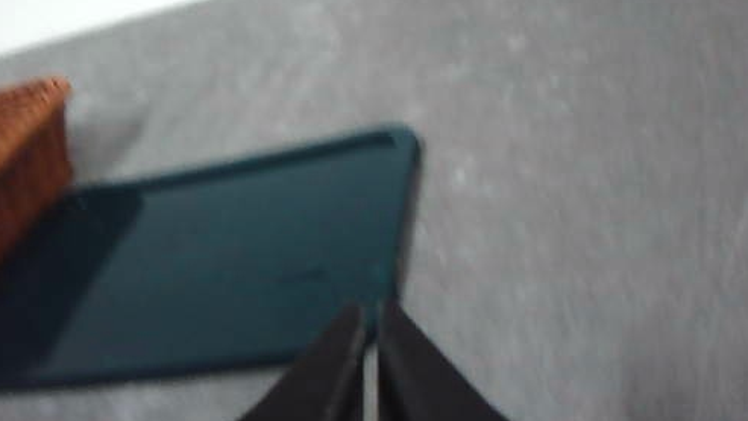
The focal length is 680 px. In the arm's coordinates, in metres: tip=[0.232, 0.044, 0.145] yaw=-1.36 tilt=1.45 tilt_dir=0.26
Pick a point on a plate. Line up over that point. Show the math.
Plate: at (196, 260)
Going straight down, the gripper lands: below the image
Error right in the image ≈ -0.137 m
Error up in the image ≈ 0.205 m
Image right, in the arm's axes = (cos(yaw), sin(yaw)) = (cos(-1.36), sin(-1.36)) = (0.209, -0.978)
Image up, in the arm's axes = (-sin(yaw), cos(yaw)) = (0.978, 0.209)
Move = error right × image right + error up × image up = -0.137 × (0.209, -0.978) + 0.205 × (0.978, 0.209) = (0.172, 0.177) m
New position = tip + move = (0.232, 0.044) + (0.172, 0.177) = (0.404, 0.221) m
Length of the move = √(0.172² + 0.177²) = 0.247 m
Lined up before the move (within 0.02 m)? 0.247 ≥ 0.02, so no
